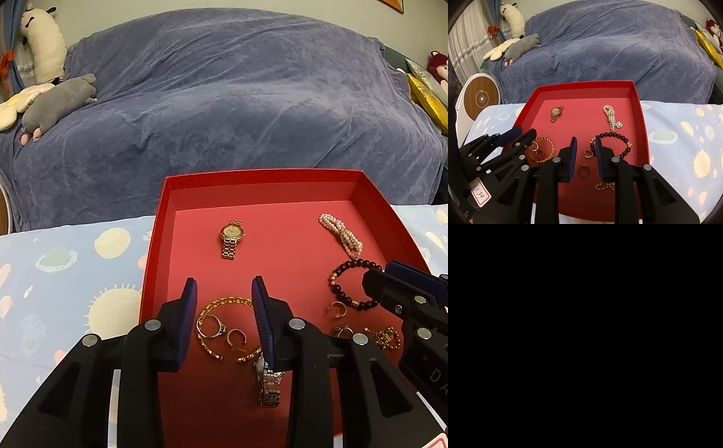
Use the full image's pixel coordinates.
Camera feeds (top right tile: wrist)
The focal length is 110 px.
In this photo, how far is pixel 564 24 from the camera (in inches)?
31.55

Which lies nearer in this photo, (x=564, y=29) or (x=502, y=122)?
(x=502, y=122)

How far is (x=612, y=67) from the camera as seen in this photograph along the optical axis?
1.910 ft

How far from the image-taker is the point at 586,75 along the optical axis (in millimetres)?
650

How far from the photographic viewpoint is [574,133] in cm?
20.5

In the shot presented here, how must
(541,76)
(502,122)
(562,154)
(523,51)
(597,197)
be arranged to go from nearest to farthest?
(562,154), (597,197), (502,122), (541,76), (523,51)

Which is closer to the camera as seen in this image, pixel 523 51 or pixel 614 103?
pixel 614 103

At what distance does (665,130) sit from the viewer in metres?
0.164

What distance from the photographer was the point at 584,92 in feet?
0.816

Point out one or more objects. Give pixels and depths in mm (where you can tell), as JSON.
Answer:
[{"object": "gold chain", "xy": [605, 187]}, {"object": "red tray", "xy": [635, 114], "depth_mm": 185}, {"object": "gold watch", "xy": [556, 112], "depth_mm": 229}, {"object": "dark bead bracelet", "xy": [616, 143]}, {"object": "ring", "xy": [584, 171]}, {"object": "pearl bracelet", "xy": [611, 117]}]

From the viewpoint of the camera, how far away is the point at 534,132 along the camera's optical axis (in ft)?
0.488

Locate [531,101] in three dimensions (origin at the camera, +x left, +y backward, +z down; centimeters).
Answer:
(13.3, -23.8, -2.5)

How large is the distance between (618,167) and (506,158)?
0.108 metres

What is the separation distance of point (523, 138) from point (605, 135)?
0.445ft

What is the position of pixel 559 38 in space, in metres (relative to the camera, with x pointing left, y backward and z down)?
(0.263, -0.857, -0.741)

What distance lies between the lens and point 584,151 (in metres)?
0.177

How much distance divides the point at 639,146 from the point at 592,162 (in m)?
0.081

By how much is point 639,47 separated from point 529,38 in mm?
1049
